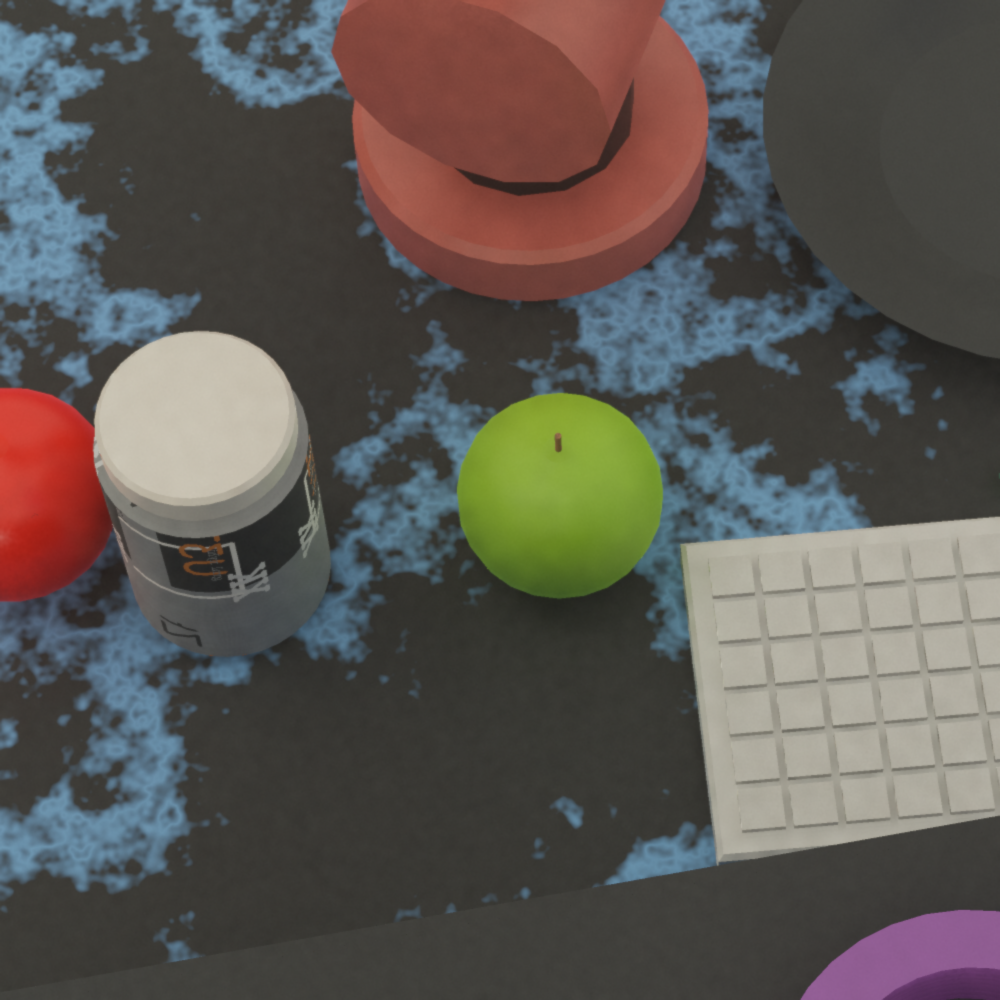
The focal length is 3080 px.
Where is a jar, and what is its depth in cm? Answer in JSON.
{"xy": [212, 493], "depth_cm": 106.5}
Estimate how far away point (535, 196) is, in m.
1.23
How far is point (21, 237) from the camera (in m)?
1.27
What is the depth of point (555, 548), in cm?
112.7
